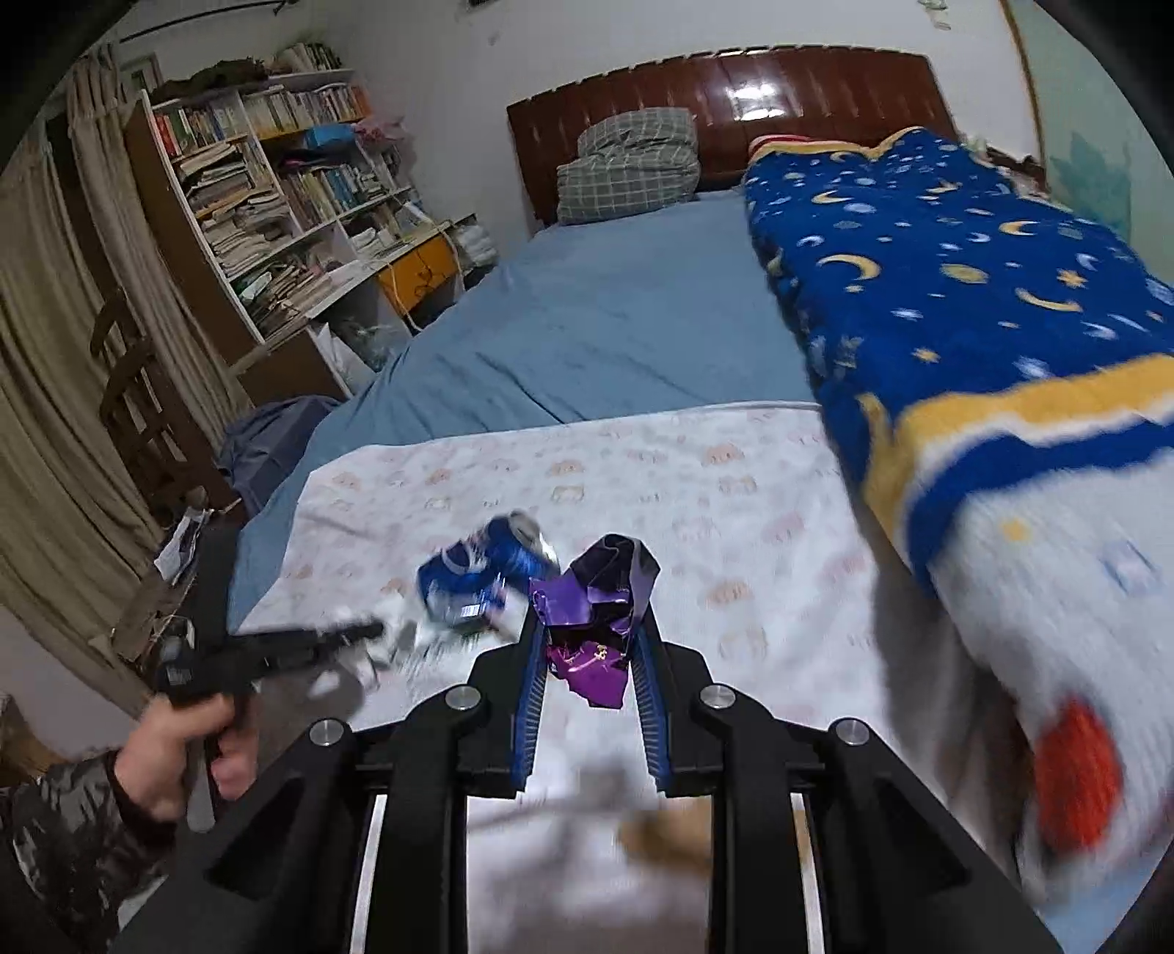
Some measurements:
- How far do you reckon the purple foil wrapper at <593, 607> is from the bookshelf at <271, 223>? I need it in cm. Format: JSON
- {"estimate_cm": 176.0}
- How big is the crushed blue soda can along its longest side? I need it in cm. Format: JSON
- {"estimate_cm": 9.3}
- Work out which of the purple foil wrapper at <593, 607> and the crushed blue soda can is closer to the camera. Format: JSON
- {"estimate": "purple foil wrapper"}
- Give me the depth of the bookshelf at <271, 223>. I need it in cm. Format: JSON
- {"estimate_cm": 104.8}
